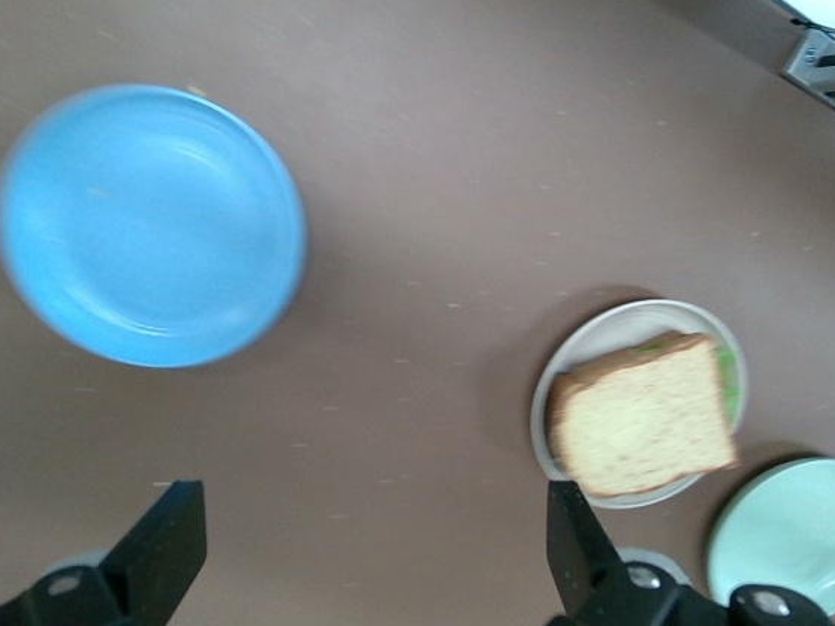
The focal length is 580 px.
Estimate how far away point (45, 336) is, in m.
0.430
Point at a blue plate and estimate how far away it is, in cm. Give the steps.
Position in the image: (151, 229)
Edge pixels: (149, 86), (149, 366)
Apparent size = 366 - 86 = 280 px
True size ≈ 19.8 cm
Distance from the camera = focal length * true size / apparent size = 580 * 19.8 / 280 = 41.0 cm
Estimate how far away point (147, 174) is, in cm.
40.7
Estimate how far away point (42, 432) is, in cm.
44.7
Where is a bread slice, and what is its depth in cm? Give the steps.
Position in the image: (638, 420)
Edge pixels: (549, 443), (722, 393)
Apparent size = sqrt((722 - 549)^2 + (443 - 393)^2) = 180 px
True size ≈ 15.1 cm
Distance from the camera = focal length * true size / apparent size = 580 * 15.1 / 180 = 48.7 cm
